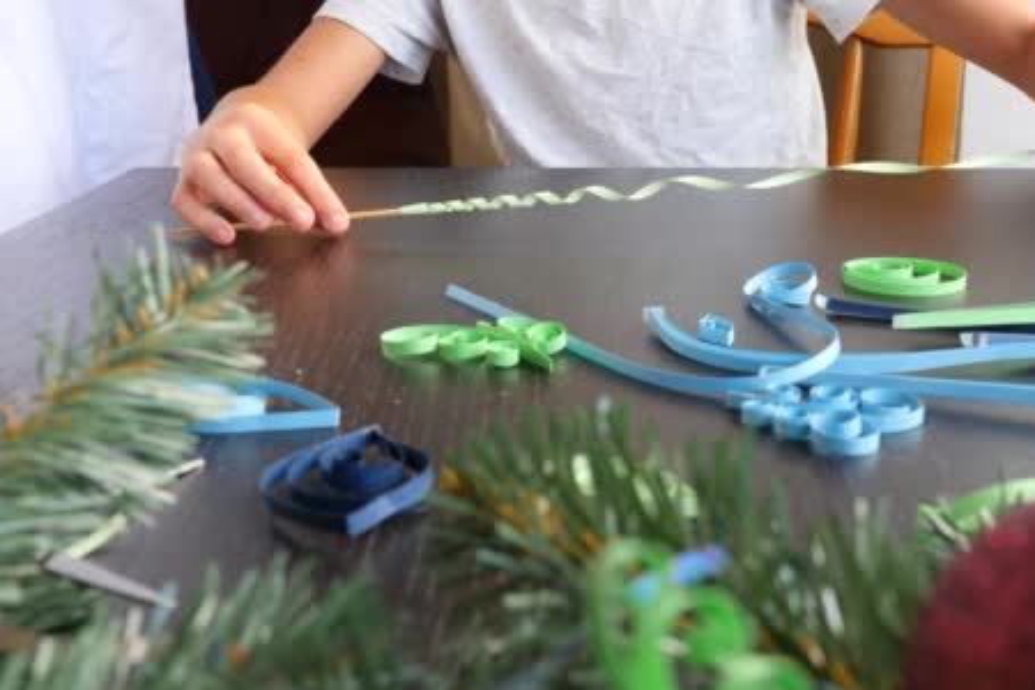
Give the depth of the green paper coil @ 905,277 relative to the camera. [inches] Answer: 27.9 in
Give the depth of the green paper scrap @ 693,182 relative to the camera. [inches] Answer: 35.9 in
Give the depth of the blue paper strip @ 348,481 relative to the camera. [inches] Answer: 19.8 in
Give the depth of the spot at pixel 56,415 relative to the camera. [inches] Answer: 15.3 in
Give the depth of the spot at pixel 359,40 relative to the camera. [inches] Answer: 46.4 in
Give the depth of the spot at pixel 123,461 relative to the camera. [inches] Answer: 15.4 in
